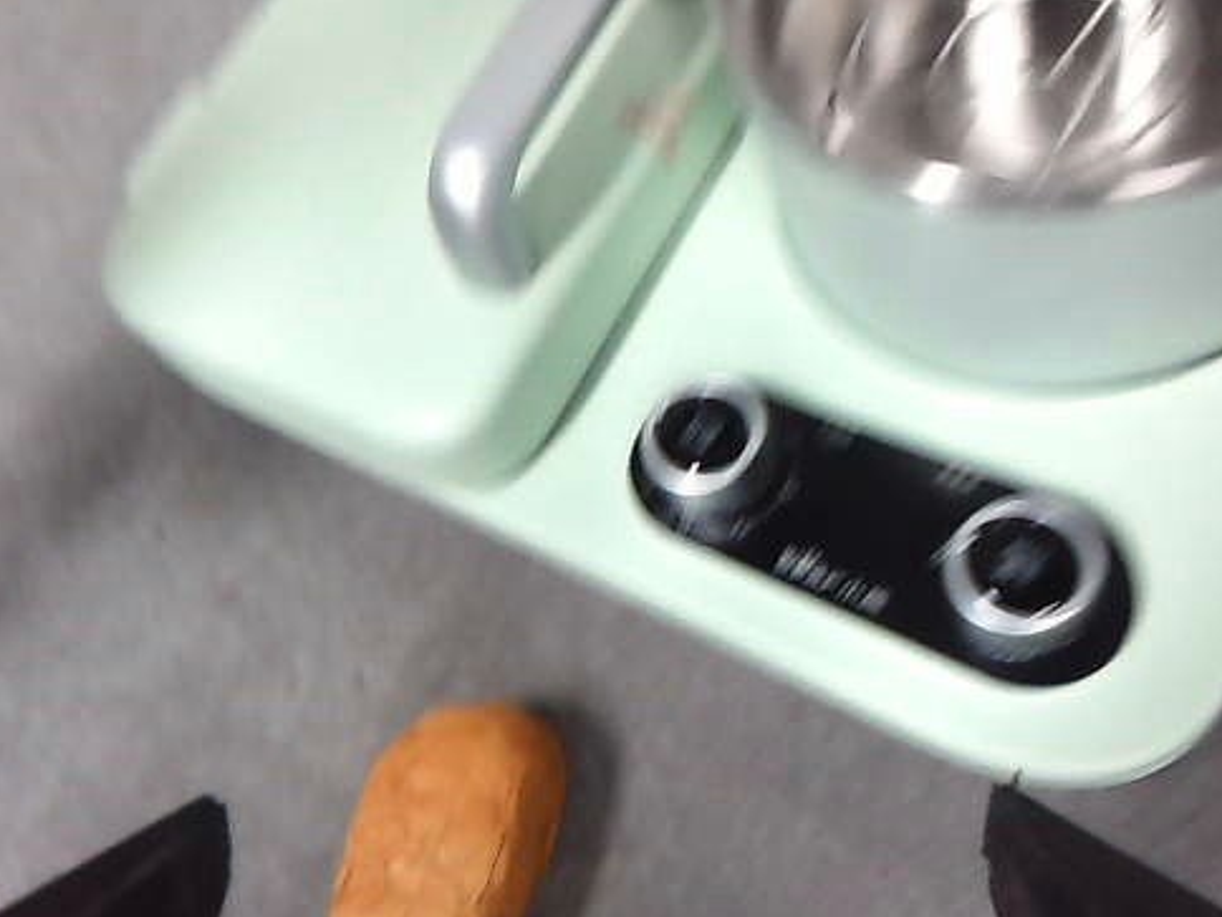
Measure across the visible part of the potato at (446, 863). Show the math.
Actual size ~ 5.3 cm
Opposite edges: (349, 836), (534, 889)
Size in the image = sqrt((534 - 349)**2 + (889 - 836)**2) = 192 px
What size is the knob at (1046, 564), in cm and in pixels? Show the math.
Actual size ~ 3.7 cm
Opposite edges: (956, 610), (1105, 536)
Size in the image = sqrt((1105 - 956)**2 + (610 - 536)**2) = 166 px
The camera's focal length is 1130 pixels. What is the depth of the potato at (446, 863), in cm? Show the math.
Distance from the camera = focal length * actual size / size in the image = 1130 * 5.3 / 192 = 31.2 cm
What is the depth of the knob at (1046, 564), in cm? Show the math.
Distance from the camera = focal length * actual size / size in the image = 1130 * 3.7 / 166 = 25.2 cm
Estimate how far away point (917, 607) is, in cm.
28.3
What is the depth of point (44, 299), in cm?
50.4
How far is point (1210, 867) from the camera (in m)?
0.29
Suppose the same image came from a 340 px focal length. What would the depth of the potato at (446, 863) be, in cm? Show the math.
Distance from the camera = focal length * actual size / size in the image = 340 * 5.3 / 192 = 9.4 cm
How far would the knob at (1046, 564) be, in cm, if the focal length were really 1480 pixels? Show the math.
Distance from the camera = focal length * actual size / size in the image = 1480 * 3.7 / 166 = 33.0 cm
